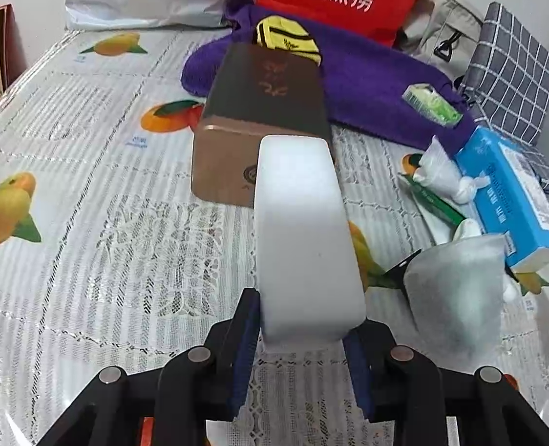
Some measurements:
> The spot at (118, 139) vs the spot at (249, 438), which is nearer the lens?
The spot at (249, 438).
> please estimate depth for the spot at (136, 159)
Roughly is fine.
About 20 cm.
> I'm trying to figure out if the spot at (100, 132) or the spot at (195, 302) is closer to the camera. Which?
The spot at (195, 302) is closest.
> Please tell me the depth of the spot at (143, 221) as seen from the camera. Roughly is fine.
Approximately 18 cm.
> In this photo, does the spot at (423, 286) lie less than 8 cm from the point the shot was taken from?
No.
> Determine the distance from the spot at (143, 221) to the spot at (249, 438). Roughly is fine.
Roughly 14 cm in a straight line.
